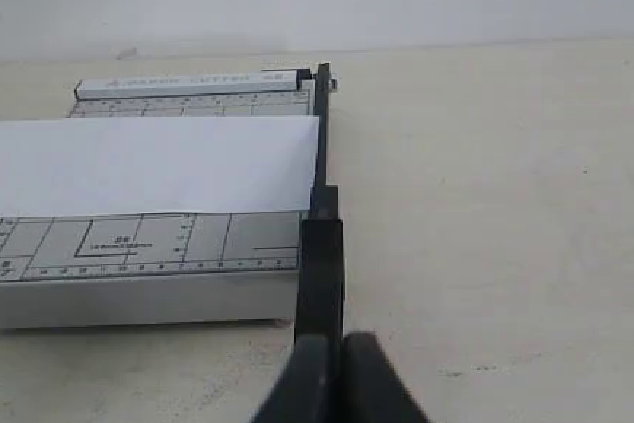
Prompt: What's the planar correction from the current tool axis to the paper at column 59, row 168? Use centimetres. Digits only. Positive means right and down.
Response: [-17.5, 7.4]

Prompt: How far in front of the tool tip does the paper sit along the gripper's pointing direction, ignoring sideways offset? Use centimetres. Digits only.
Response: 33.7

